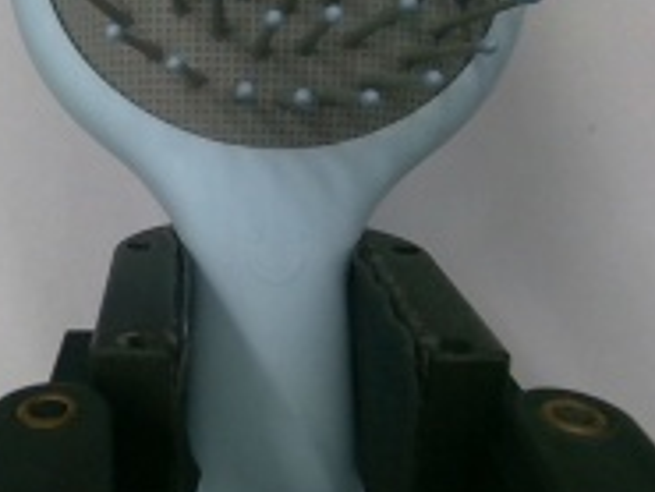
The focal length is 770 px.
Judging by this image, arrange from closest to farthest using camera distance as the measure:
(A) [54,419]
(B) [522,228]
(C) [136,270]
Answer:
1. (A) [54,419]
2. (C) [136,270]
3. (B) [522,228]

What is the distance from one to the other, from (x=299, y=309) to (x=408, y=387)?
18 millimetres

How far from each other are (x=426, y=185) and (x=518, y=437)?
0.371 ft

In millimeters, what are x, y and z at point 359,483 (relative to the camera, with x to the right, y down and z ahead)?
(3, 26, 86)

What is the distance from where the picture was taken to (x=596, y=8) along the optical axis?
0.625 feet

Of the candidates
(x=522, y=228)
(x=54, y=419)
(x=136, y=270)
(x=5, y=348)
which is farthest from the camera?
(x=522, y=228)

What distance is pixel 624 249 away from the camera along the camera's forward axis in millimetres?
182

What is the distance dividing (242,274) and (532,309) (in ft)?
0.345

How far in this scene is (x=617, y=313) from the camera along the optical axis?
17.9cm

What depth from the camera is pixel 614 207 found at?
18.3 cm

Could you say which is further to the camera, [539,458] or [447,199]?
[447,199]

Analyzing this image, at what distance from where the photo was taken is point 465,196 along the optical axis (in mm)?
179

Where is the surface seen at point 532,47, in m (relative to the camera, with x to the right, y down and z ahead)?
(0.046, -0.046, 0.187)

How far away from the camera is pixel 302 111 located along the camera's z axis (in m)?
0.089

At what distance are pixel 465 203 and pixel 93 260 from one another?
83 mm

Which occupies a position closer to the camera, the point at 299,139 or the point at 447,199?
the point at 299,139

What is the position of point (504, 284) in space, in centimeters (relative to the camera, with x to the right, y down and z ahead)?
(3.7, 0.8, 17.6)

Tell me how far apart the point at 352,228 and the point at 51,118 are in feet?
0.342

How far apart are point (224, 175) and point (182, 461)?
32 mm

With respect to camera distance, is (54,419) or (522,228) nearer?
(54,419)

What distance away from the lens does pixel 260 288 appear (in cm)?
8.6

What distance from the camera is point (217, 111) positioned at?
0.284ft

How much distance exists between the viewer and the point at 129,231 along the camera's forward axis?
166mm
